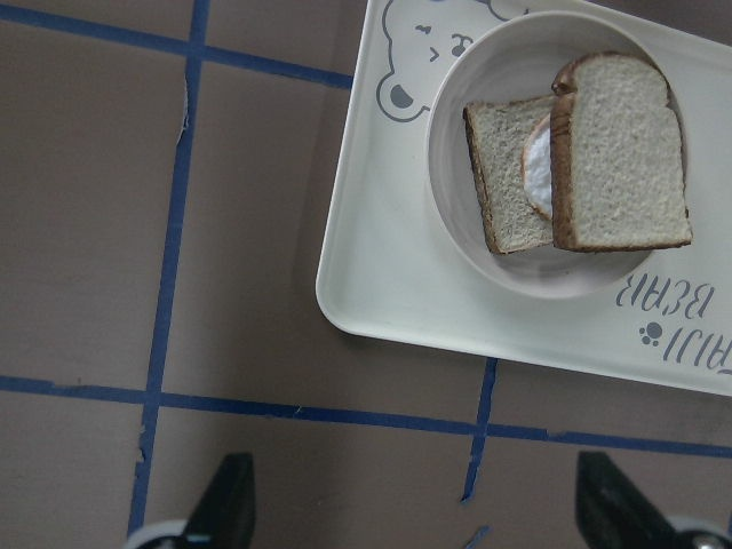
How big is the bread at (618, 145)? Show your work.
Actual size ~ 12.8 cm
Edges: (616, 53), (622, 250)
Size in pixels = sqrt((622 - 616)**2 + (250 - 53)**2) = 197 px
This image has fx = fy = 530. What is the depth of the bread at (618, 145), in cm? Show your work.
Distance = focal length * actual size / size in pixels = 530 * 12.8 / 197 = 34.4 cm
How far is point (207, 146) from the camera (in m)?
0.356
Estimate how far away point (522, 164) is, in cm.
36.9
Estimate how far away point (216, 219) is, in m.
0.361
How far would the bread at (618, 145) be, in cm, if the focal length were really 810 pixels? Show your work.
Distance = focal length * actual size / size in pixels = 810 * 12.8 / 197 = 52.6 cm
